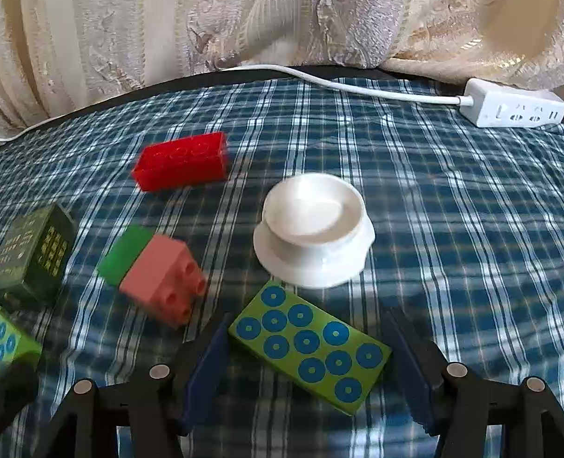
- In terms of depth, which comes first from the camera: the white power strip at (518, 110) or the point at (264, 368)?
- Of the white power strip at (518, 110) and the point at (264, 368), nearest the camera position is the point at (264, 368).
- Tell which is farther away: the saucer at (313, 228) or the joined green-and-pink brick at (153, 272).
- As for the saucer at (313, 228) and the joined green-and-pink brick at (153, 272), the farther away is the saucer.
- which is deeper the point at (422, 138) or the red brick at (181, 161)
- Between the point at (422, 138) and the red brick at (181, 161), the one lying at greater depth is the point at (422, 138).
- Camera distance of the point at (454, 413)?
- The point at (454, 413) is at a depth of 5 cm.
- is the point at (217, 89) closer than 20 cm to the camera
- no
